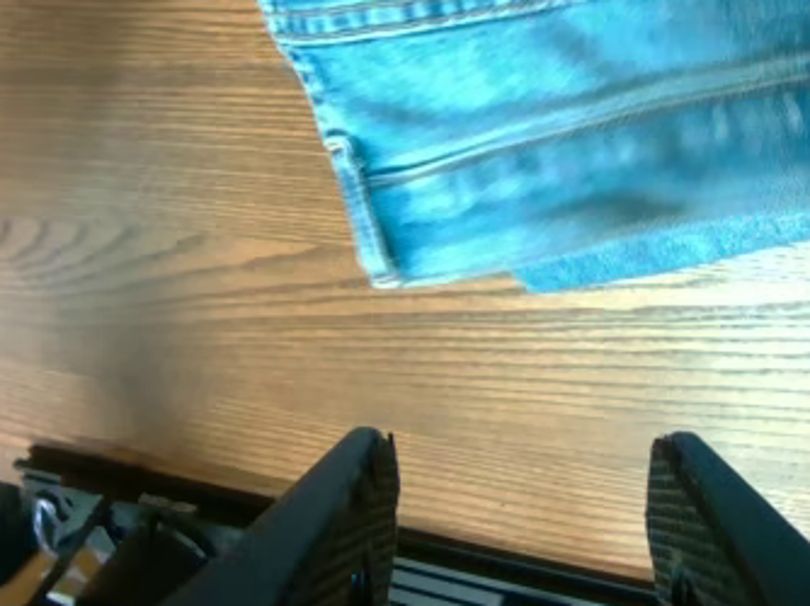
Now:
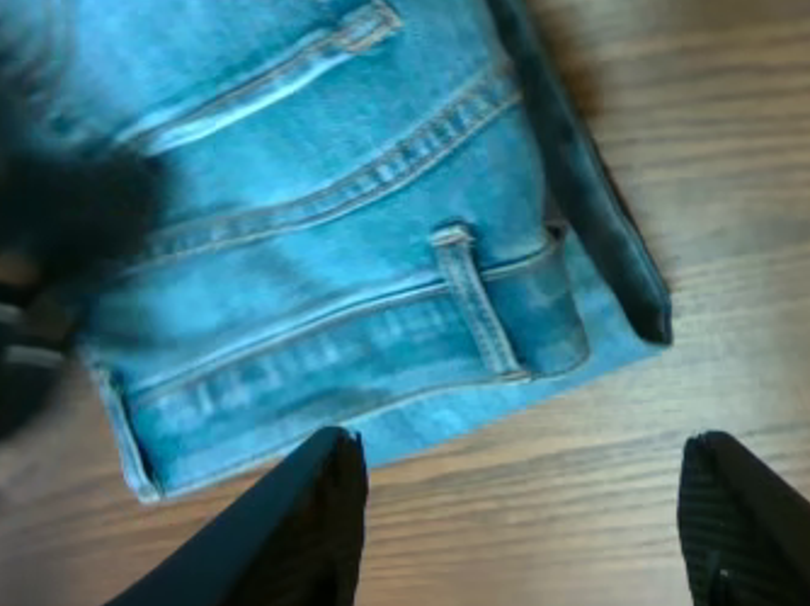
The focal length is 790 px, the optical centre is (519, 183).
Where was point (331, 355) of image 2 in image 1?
[625, 152]
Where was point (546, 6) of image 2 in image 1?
out of view
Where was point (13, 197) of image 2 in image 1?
moved
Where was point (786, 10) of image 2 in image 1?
out of view
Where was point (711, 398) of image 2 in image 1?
out of view
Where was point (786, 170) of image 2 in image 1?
out of view
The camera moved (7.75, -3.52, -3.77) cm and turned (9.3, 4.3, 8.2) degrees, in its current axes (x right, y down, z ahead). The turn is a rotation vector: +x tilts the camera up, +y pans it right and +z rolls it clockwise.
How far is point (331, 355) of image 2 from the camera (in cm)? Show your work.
Same point in image 1: (625, 152)
Lens distortion: small
Without the rotation = (625, 152) rotated by (-9.3, -4.3, -8.2) degrees = (569, 270)
Parallax in x = 569 − 331 = 238 px
Pixels from centre = 569 − 519 = 50 px
Depth = (focal length × move right − pixels from centre × move ahead) ÷ parallax = (790 × 7.75 − 50 × (-3.77)) ÷ 238 = (6122.5 − (-188.5)) ÷ 238 = 6311 ÷ 238 = 26.5 cm
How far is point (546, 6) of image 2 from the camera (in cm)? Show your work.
Same point in image 1: out of view, so can't triangulate
Estimated depth ≈ 26.6 cm
